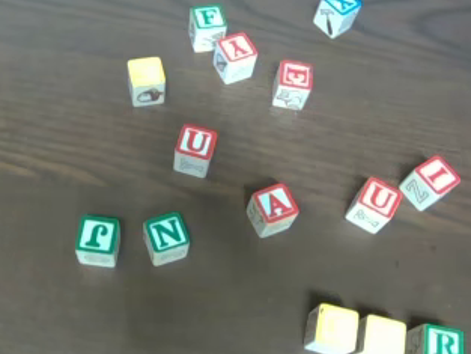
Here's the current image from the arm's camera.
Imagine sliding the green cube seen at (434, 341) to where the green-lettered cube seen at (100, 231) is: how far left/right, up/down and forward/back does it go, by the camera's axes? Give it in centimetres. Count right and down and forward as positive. (-24.8, -8.1, 1.9)
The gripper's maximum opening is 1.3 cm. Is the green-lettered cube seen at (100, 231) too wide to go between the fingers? Yes
